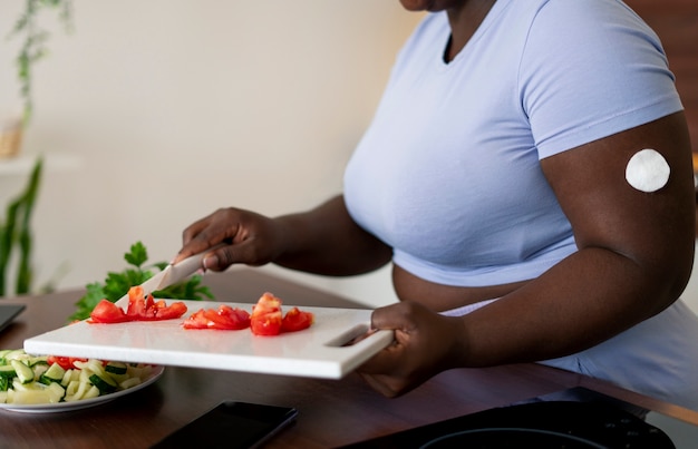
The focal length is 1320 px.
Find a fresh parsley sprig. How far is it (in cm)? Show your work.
Position in the image: (137, 279)
Edge pixels: (75, 304), (200, 276)
Size in pixels = √((200 − 75)² + (304 − 276)²) = 128 px
Actual size ≈ 15.5 cm
Distance from the camera = focal length × actual size ÷ size in pixels = 1320 × 15.5 ÷ 128 = 159.8 cm
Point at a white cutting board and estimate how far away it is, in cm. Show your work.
Position in the image: (222, 344)
Edge pixels: (25, 341), (386, 344)
Size in pixels = √((386 − 25)² + (344 − 341)²) = 361 px
Actual size ≈ 34.4 cm
Distance from the camera = focal length × actual size ÷ size in pixels = 1320 × 34.4 ÷ 361 = 125.8 cm
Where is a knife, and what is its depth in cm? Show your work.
Position in the image: (168, 275)
Edge pixels: (116, 304), (215, 247)
Size in pixels = √((215 − 116)² + (304 − 247)²) = 114 px
Actual size ≈ 13.5 cm
Distance from the camera = focal length × actual size ÷ size in pixels = 1320 × 13.5 ÷ 114 = 156.3 cm
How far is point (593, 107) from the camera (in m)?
1.381
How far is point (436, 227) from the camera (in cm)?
158.1
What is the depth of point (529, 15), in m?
1.465
